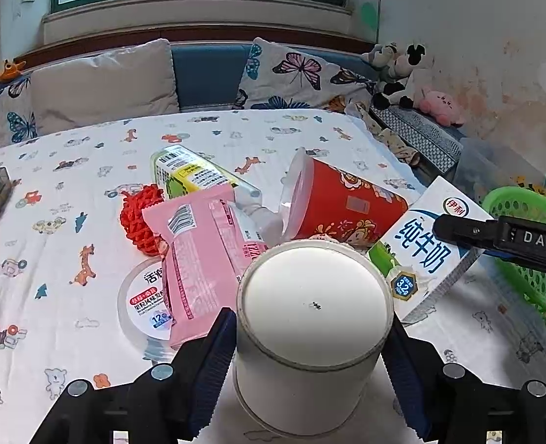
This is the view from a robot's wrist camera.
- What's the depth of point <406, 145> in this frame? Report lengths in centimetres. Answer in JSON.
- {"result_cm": 113.6}
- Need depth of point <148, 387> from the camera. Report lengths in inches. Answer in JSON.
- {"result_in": 2.7}
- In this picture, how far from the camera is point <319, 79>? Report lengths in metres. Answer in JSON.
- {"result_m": 1.159}
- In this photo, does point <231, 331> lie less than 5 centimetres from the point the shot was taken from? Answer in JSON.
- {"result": false}
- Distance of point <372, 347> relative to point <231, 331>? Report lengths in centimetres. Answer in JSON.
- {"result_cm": 5.1}
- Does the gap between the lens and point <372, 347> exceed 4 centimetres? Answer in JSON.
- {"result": true}
